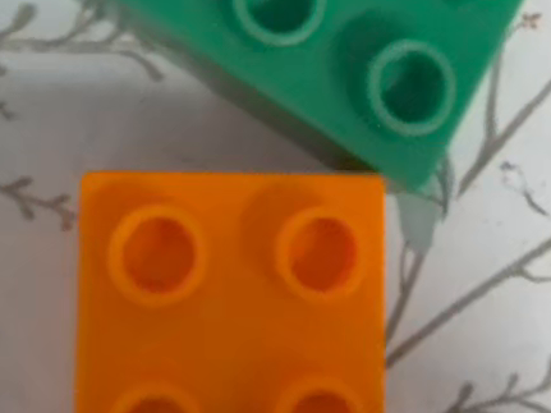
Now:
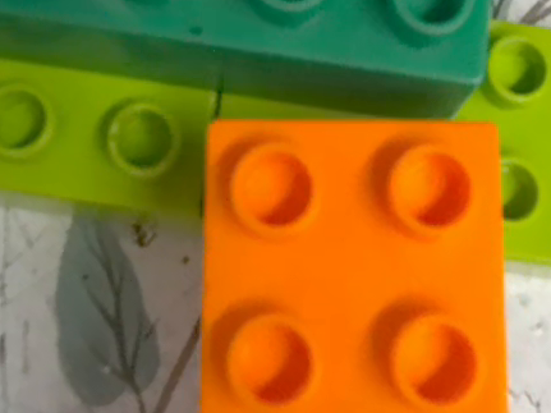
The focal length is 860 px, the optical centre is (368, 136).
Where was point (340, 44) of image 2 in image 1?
moved
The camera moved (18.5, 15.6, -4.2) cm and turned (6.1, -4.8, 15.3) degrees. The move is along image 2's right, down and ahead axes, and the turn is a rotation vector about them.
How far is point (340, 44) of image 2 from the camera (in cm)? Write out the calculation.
Match in image 1: it moved, so can't triangulate
Depth by eye: about 9.4 cm
